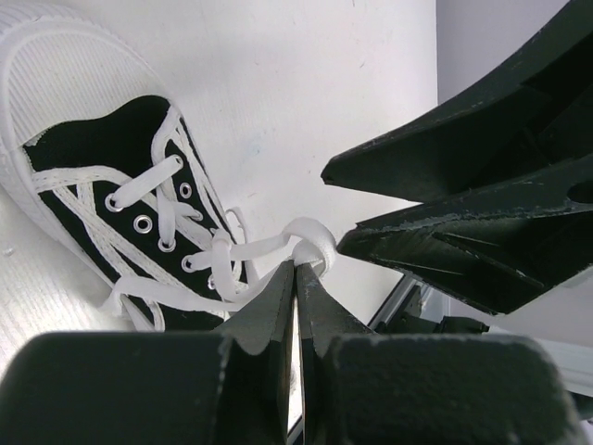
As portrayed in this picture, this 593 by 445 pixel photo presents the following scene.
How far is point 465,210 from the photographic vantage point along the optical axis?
125 mm

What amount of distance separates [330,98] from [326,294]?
1.042 feet

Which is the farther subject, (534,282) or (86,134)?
(86,134)

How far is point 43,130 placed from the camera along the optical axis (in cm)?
14.9

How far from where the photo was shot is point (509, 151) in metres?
0.167

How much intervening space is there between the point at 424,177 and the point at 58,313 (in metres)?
0.206

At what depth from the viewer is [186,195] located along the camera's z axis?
19.9cm

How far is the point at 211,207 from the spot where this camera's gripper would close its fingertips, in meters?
0.086

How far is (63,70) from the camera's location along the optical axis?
15.2 cm

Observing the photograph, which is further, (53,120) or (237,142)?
(237,142)

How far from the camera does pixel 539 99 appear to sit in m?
0.146

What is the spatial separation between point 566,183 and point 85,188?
0.184 meters

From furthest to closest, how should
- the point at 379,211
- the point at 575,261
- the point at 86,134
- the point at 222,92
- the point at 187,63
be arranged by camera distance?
the point at 379,211
the point at 222,92
the point at 187,63
the point at 86,134
the point at 575,261

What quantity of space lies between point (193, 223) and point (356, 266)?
325 millimetres

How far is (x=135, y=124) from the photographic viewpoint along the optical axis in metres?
0.179

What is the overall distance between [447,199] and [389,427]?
0.376ft

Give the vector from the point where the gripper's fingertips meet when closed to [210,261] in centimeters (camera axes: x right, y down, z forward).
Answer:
(-4.2, -0.1, 2.9)

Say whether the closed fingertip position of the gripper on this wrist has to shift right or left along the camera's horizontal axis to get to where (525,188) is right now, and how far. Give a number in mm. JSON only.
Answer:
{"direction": "right", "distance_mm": 78}

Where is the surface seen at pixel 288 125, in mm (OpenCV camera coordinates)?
(-10, -94, 335)

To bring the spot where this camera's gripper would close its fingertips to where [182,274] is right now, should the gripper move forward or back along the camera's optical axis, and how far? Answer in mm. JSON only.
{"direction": "forward", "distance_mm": 31}

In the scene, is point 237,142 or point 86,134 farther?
point 237,142

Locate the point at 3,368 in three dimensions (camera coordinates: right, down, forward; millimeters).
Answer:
(-148, 70, 180)

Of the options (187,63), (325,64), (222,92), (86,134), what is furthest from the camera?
(325,64)

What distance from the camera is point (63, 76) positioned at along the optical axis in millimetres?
152

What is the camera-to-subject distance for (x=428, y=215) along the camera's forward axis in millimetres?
129

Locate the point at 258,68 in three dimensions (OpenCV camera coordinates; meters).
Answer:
(-0.034, -0.130, 0.294)

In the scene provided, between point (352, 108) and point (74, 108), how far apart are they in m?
0.321
